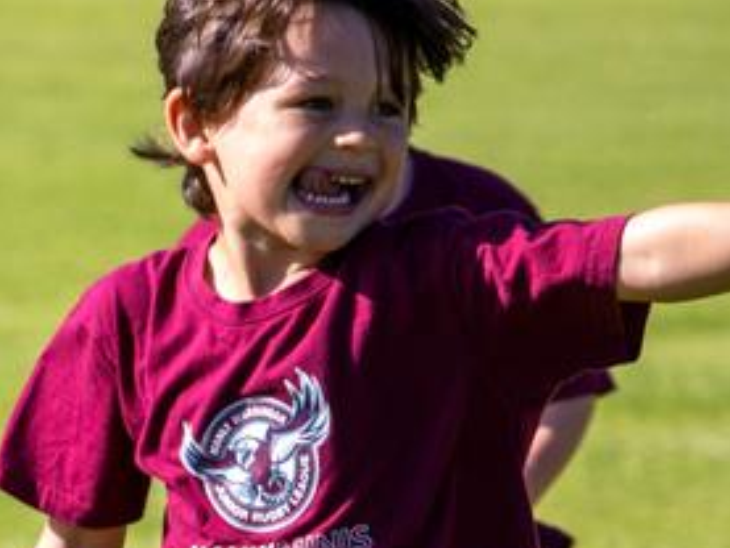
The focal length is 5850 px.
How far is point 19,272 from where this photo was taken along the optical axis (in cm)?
2926

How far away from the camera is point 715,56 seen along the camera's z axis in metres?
52.7

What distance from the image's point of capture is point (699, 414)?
74.2 ft

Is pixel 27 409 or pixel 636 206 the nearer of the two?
pixel 27 409

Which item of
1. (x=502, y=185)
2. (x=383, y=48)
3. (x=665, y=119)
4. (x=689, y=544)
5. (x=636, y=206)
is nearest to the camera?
(x=383, y=48)

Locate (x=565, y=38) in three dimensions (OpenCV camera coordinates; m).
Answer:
(1.90, -2.24, 55.57)

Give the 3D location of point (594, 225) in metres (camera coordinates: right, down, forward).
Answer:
(0.26, -0.06, 6.64)

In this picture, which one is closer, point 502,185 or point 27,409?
point 27,409

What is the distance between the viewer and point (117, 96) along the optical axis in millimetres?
45078

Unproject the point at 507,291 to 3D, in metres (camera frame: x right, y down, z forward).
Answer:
(0.16, 0.02, 6.78)

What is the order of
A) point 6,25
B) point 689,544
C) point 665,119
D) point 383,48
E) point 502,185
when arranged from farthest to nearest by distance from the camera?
point 6,25 > point 665,119 > point 689,544 > point 502,185 > point 383,48

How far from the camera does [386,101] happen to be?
693cm

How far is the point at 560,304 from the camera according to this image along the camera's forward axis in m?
6.68

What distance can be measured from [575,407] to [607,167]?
2790 cm

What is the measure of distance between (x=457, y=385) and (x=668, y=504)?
41.6 ft

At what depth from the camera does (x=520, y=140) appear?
133 feet

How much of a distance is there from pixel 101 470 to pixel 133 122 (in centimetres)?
3446

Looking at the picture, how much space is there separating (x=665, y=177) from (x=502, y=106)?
7.74m

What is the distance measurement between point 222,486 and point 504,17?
52.1 meters

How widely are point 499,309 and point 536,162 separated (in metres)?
31.3

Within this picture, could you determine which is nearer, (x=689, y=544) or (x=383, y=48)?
(x=383, y=48)

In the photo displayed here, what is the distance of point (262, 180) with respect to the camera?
22.7 ft

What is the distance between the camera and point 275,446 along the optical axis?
6.95m
